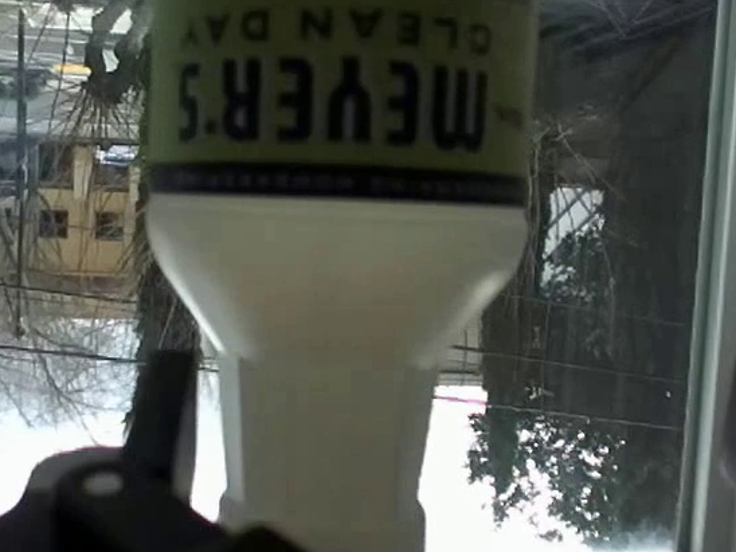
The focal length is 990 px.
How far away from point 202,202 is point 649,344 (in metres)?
0.411

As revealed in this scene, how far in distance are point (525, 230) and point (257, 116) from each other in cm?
5.2

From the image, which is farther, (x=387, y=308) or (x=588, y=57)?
(x=588, y=57)

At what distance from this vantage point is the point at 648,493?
0.529 metres

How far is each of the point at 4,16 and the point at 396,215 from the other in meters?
0.363

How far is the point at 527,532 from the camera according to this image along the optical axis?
1.699 ft

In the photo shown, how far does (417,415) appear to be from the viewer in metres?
0.171

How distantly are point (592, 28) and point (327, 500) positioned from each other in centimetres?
39.7

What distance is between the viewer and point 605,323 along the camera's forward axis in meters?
0.520

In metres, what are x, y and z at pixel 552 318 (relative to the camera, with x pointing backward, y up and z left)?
(-0.514, -0.022, -0.093)

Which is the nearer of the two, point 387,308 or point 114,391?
point 387,308

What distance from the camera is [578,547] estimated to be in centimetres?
52.4

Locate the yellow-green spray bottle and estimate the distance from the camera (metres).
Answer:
(347, 59), 0.144 metres

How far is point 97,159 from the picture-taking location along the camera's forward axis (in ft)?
1.523

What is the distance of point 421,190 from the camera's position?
5.92 inches

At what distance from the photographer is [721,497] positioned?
0.516 metres

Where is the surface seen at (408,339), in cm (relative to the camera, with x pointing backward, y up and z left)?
(-16.3, -1.0, -0.6)

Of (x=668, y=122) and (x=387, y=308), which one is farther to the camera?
(x=668, y=122)
